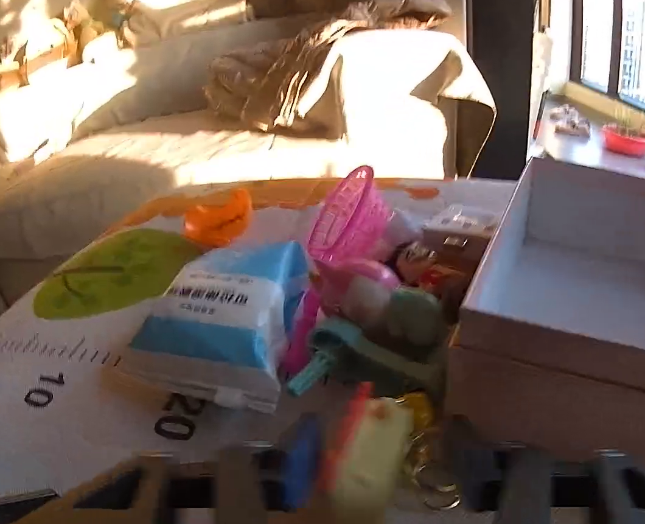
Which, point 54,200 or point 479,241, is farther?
point 54,200

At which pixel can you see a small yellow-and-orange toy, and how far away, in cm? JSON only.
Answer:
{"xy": [369, 453], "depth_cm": 13.0}

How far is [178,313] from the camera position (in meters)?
0.21

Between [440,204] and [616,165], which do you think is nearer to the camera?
[440,204]

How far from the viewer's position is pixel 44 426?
0.681 ft

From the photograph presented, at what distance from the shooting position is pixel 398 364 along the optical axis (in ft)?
0.64

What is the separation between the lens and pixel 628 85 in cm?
268.3

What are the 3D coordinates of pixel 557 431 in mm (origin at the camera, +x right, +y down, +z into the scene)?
(88, 63, 146)

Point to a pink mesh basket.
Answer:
[345, 221]

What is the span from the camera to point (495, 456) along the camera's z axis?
0.275 ft

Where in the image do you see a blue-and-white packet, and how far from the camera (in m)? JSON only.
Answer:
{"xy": [229, 325], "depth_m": 0.199}

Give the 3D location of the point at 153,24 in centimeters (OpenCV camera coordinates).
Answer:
(-60.7, -83.6, 135.7)

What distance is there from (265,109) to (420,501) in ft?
3.02

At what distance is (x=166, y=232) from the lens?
396 mm

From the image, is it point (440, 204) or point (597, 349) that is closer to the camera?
point (597, 349)

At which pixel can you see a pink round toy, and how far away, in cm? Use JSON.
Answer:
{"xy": [363, 282], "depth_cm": 21.3}

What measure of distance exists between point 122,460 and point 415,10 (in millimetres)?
1104

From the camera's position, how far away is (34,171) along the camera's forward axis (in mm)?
1184

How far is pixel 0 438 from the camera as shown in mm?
200

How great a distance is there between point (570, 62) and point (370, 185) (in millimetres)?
4169

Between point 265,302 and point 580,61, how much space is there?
4.16m
